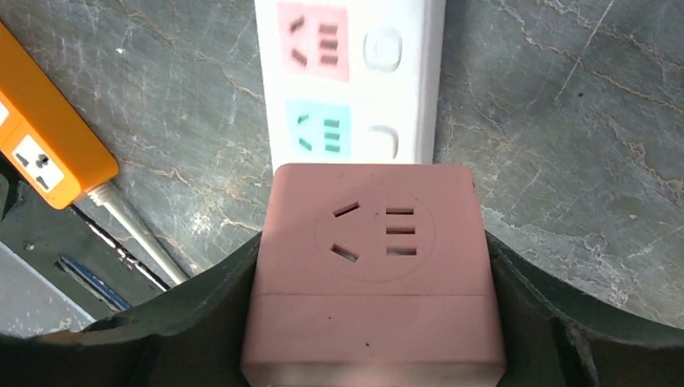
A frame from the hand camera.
The spot at [446, 316] appears at a camera distance of 10.0 cm.
The spot at [633, 239] is at a depth of 20.5 cm.
The spot at [19, 263] has a depth from the camera of 46.3 cm.
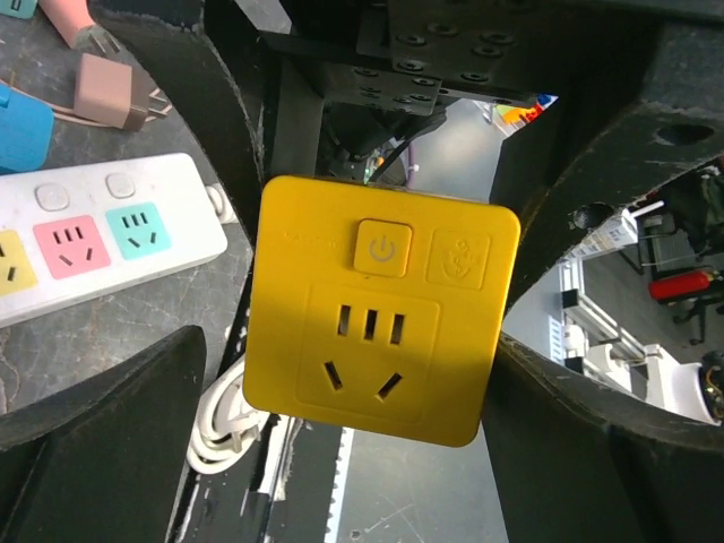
The spot at [389, 379] appears at a camera distance of 11.6 cm.
The spot at [104, 61] is at a depth of 32.8 cm.
The spot at [250, 509] has a depth from the camera of 33.9 cm.
